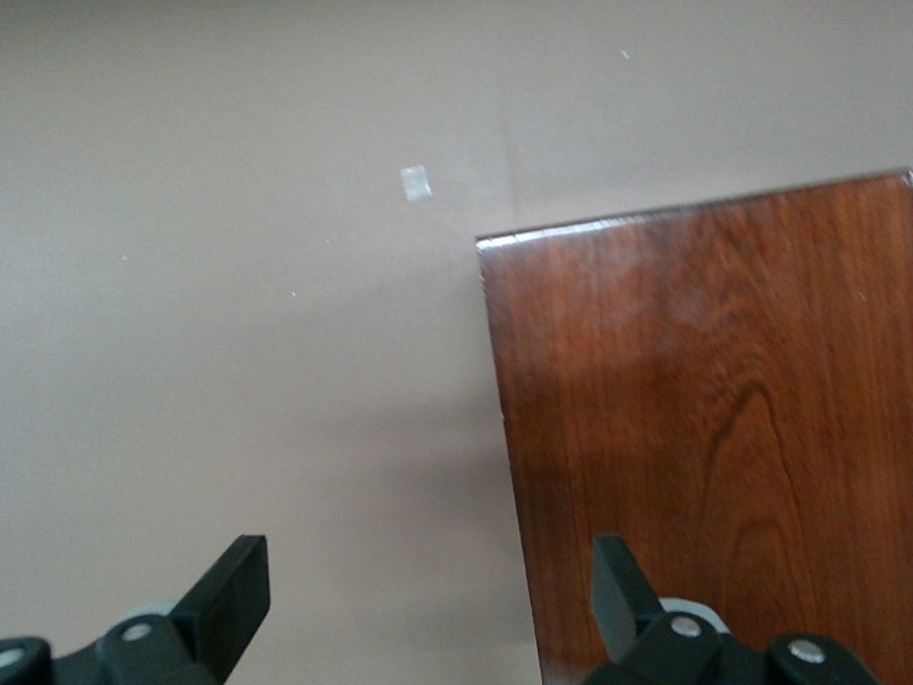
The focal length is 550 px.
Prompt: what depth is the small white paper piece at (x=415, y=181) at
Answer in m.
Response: 0.542 metres

